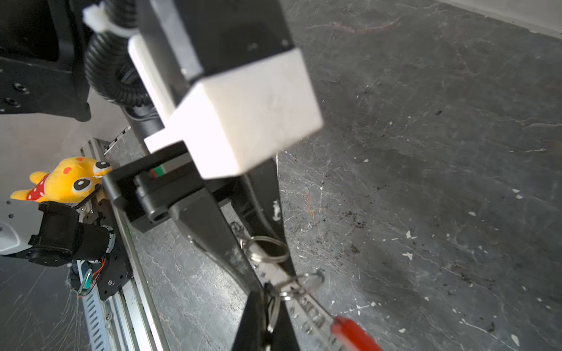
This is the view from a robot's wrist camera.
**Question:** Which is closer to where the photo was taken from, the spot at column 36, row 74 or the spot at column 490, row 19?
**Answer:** The spot at column 36, row 74.

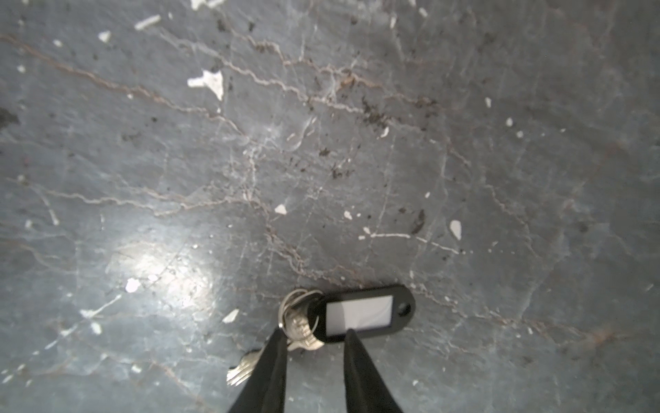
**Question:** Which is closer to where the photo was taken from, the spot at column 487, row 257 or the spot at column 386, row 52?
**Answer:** The spot at column 386, row 52.

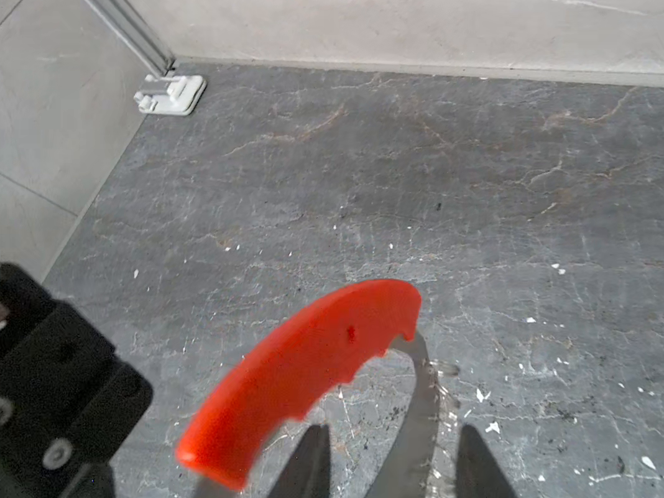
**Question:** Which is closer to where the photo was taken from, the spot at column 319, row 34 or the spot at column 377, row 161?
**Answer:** The spot at column 377, row 161.

